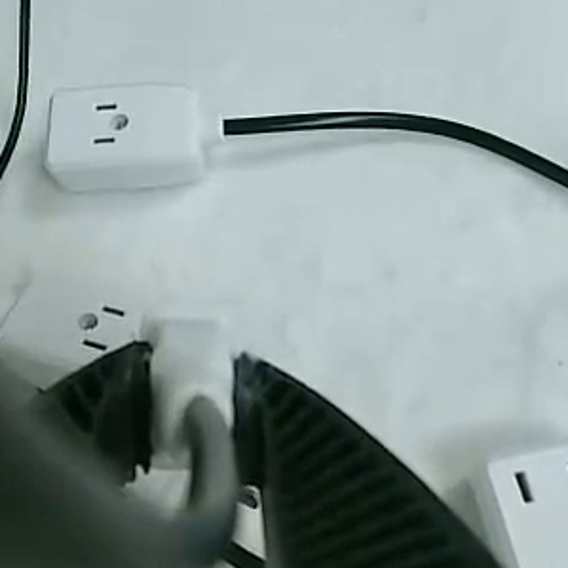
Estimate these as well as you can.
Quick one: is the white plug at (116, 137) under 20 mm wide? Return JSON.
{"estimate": false}
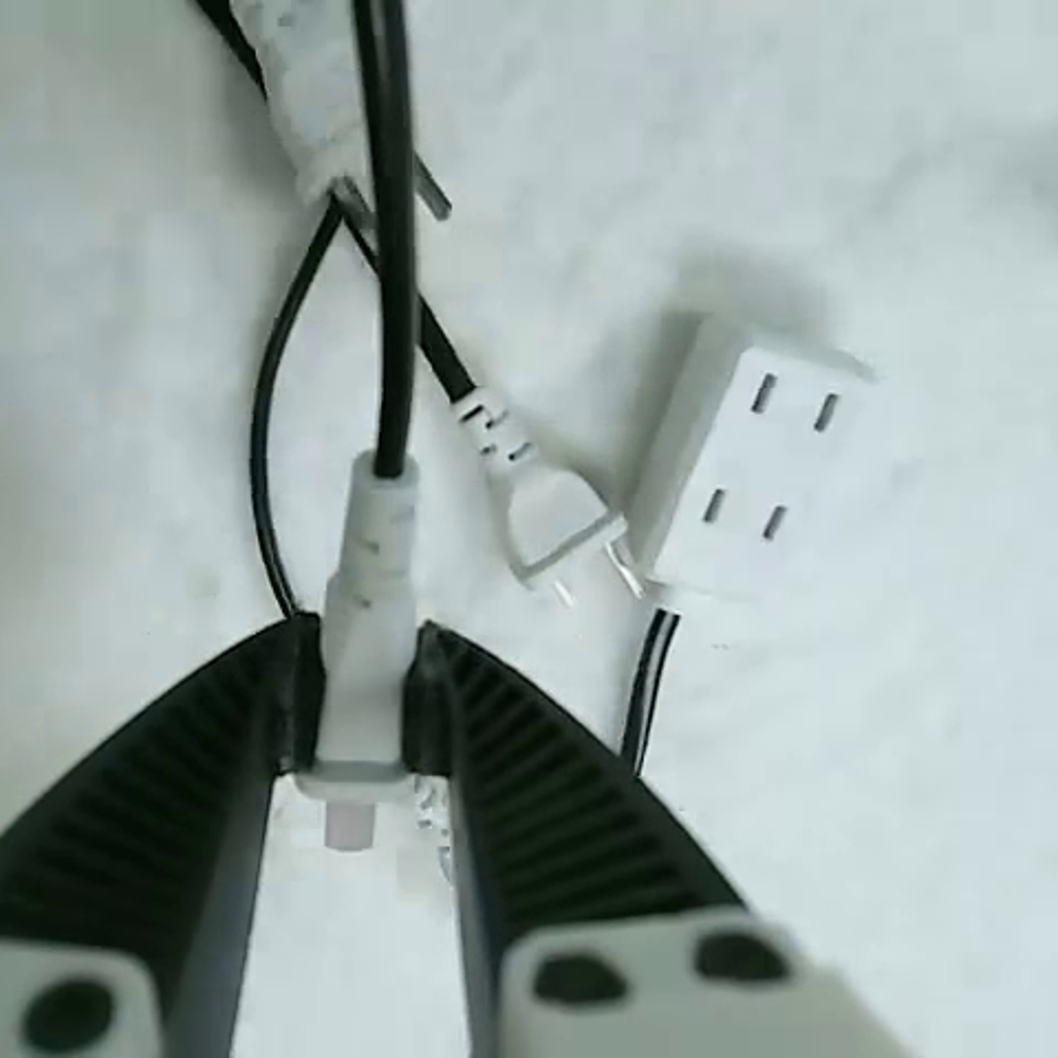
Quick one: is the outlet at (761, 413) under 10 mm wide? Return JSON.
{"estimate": false}
